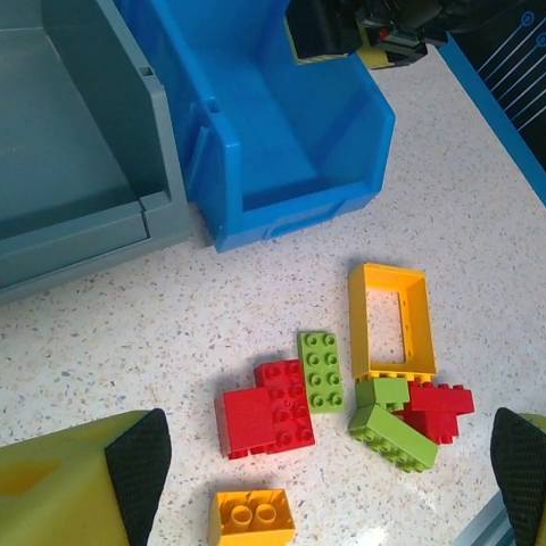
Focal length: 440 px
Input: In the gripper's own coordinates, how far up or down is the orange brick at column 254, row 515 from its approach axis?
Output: down 193 millimetres
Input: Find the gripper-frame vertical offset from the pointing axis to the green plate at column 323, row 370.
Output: down 158 millimetres
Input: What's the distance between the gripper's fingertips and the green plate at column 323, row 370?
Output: around 265 millimetres
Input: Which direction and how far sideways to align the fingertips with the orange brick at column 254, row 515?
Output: left 49 millimetres
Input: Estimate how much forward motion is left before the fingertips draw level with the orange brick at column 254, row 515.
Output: around 111 millimetres
